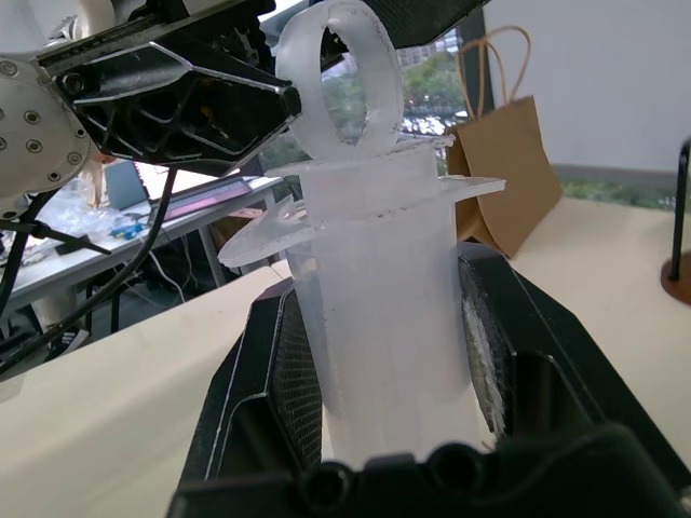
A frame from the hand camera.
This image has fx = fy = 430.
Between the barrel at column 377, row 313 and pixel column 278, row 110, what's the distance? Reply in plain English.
A straight line from the barrel at column 377, row 313 to pixel column 278, row 110 would be 4 cm long.
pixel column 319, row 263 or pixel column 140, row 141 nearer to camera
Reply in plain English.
Checking pixel column 319, row 263 against pixel column 140, row 141, the one with less depth is pixel column 319, row 263.
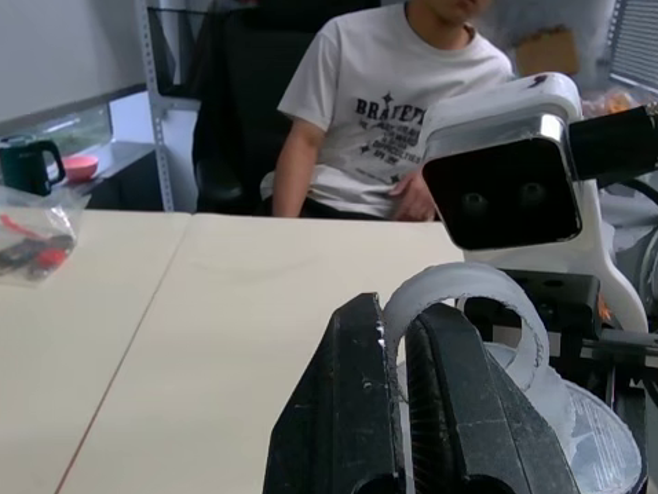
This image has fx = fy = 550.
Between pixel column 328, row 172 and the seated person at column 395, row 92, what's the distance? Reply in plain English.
A straight line from pixel column 328, row 172 to the seated person at column 395, row 92 would be 21 cm long.
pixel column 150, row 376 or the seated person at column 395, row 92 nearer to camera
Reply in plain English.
Checking pixel column 150, row 376 against the seated person at column 395, row 92, the one with less depth is pixel column 150, row 376.
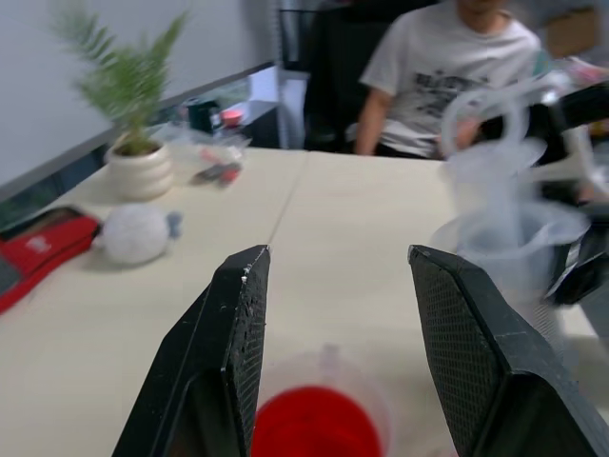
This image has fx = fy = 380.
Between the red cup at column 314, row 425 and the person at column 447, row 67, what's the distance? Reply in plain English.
A straight line from the red cup at column 314, row 425 to the person at column 447, row 67 would be 107 cm long.
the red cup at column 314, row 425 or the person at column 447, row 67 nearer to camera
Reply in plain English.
Checking the red cup at column 314, row 425 against the person at column 447, row 67, the one with less depth is the red cup.
